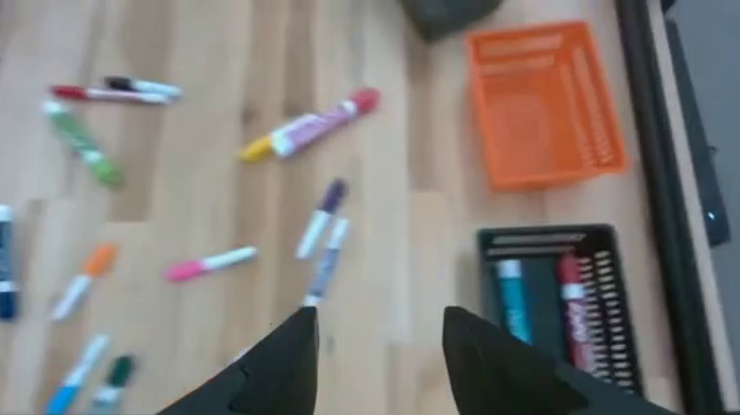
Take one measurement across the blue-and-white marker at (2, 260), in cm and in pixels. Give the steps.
Physical size ~ 11.6 cm
Edges: (2, 205), (4, 319)
Size in the image = sqrt((4 - 2)**2 + (319 - 205)**2) = 114 px
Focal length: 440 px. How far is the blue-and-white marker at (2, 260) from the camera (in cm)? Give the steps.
Depth = focal length * physical size / size in the image = 440 * 11.6 / 114 = 44.8 cm
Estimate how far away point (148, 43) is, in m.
0.50
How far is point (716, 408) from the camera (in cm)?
35.3
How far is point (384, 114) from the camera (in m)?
0.46
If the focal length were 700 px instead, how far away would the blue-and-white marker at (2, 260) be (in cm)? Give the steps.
Depth = focal length * physical size / size in the image = 700 * 11.6 / 114 = 71.2 cm
